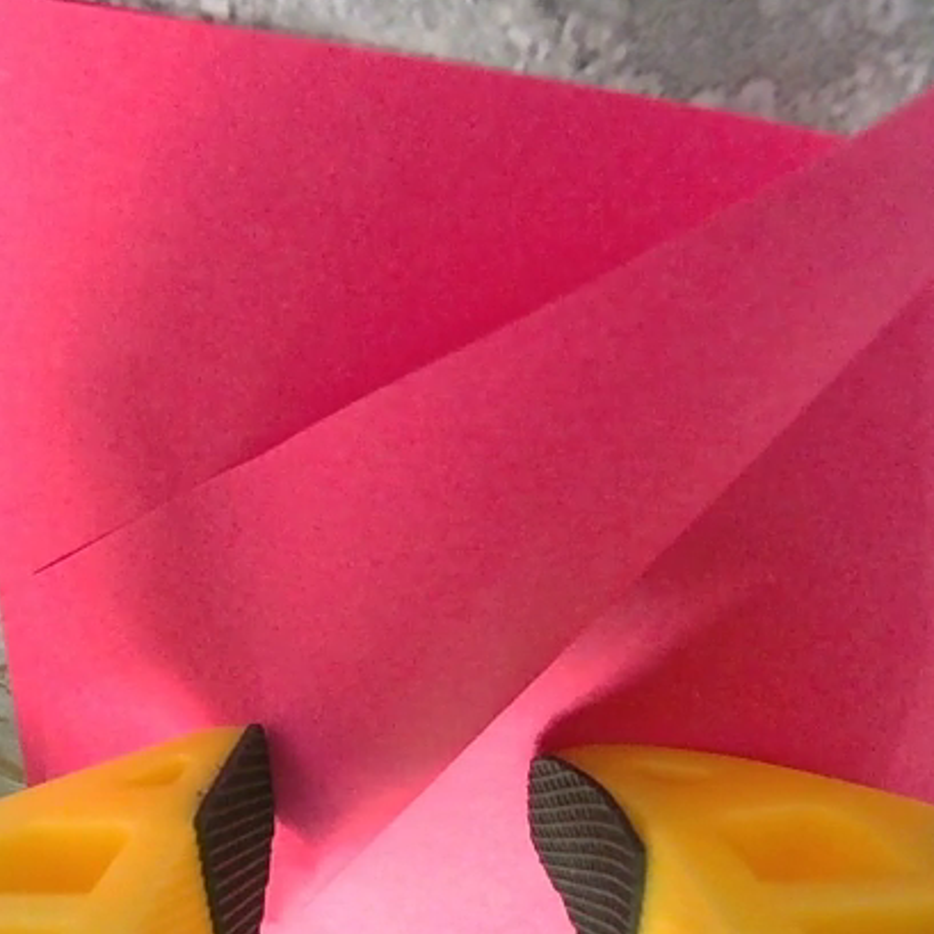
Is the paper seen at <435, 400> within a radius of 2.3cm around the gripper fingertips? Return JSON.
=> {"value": false}
